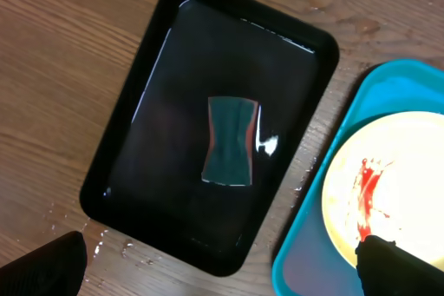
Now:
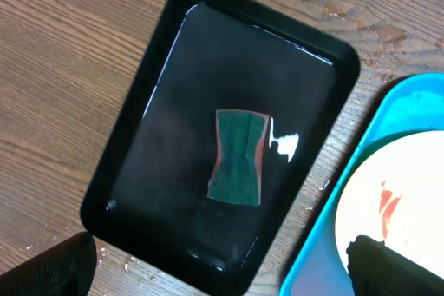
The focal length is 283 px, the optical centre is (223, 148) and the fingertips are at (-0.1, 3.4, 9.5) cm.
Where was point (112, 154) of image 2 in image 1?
[109, 144]
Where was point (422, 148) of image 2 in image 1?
[398, 128]
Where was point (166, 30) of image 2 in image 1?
[160, 25]
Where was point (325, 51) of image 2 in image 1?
[308, 41]
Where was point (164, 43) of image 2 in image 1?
[157, 37]
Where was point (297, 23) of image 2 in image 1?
[283, 16]
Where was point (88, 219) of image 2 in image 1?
[87, 205]
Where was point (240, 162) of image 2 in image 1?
[232, 145]
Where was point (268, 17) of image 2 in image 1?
[255, 11]
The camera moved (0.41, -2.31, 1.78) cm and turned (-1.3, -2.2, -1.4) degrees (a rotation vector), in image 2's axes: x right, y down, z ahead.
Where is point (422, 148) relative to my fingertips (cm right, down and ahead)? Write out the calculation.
Same point in image 1: (398, 128)
Lens distortion: small
With the camera's turn undone = (398, 128) rotated by (1.3, 2.2, 1.4) degrees = (414, 125)
Parallax in y = 125 - 148 = -23 px
Pixels from centre = 125 - 148 = -23 px
Depth = (focal length * move down - pixels from centre * move ahead) / parallax = (283 * (-2.31) - (-23) * 1.78) / (-23) = (-653.73 - (-40.94)) / (-23) = -612.79 / (-23) = 26.6 cm
Right of the camera ≈ 19.0 cm
Down from the camera ≈ 0.0 cm
Offset = (right, down, depth) - fingertips = (19.0, 0.0, 26.6) - (-0.1, 3.4, 9.5) = (19.1, -3.4, 17.1) cm
Would closing now pinch that exact spot? no
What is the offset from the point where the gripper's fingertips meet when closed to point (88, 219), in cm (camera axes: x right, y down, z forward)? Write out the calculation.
Same point in image 1: (87, 205)
Lens distortion: small
With the camera's turn undone = (87, 205) rotated by (1.3, 2.2, 1.4) degrees = (99, 194)
Parallax in y = 194 - 219 = -25 px
Pixels from centre = 194 - 148 = 46 px
Depth = (focal length * move down - pixels from centre * move ahead) / parallax = (283 * (-2.31) - 46 * 1.78) / (-25) = (-653.73 - 81.88) / (-25) = -735.61 / (-25) = 29.4 cm
Right of the camera ≈ -14.2 cm
Down from the camera ≈ 7.4 cm
Offset = (right, down, depth) - fingertips = (-14.2, 7.4, 29.4) - (-0.1, 3.4, 9.5) = (-14.1, 4.0, 19.9) cm
Would closing now pinch that exact spot? no
